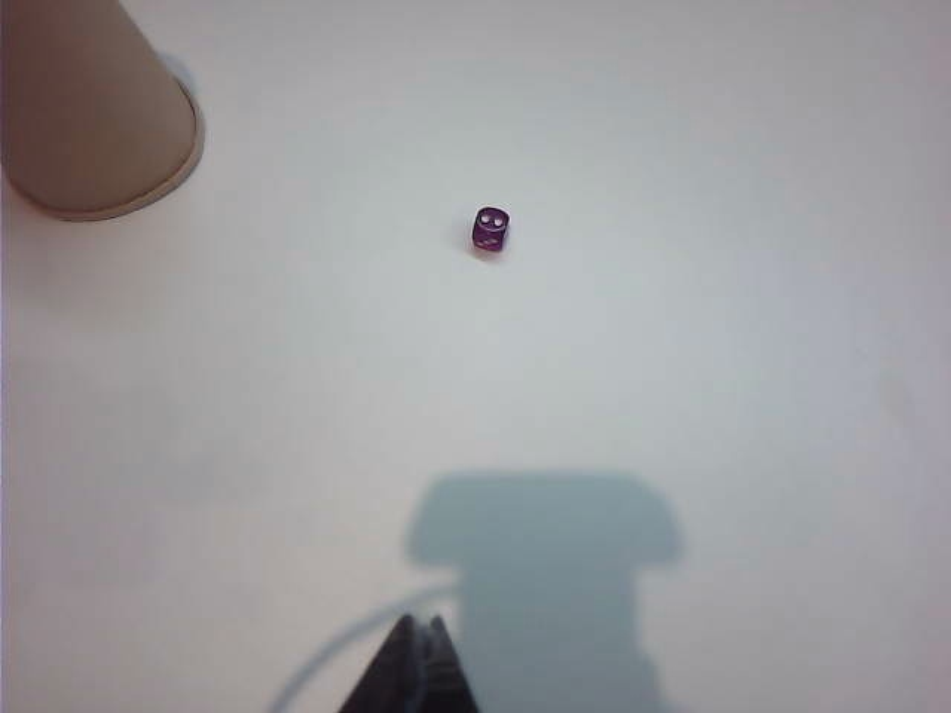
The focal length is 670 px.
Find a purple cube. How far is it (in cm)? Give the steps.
Position in the image: (494, 228)
Opposite edges: (485, 249), (495, 206)
Size in the image = sqrt((495 - 485)^2 + (249 - 206)^2) = 44 px
Physical size: about 1.6 cm
Depth = focal length * physical size / size in the image = 670 * 1.6 / 44 = 24.4 cm
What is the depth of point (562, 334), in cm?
24.9
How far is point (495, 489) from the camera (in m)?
0.23
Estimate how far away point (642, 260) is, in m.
0.26
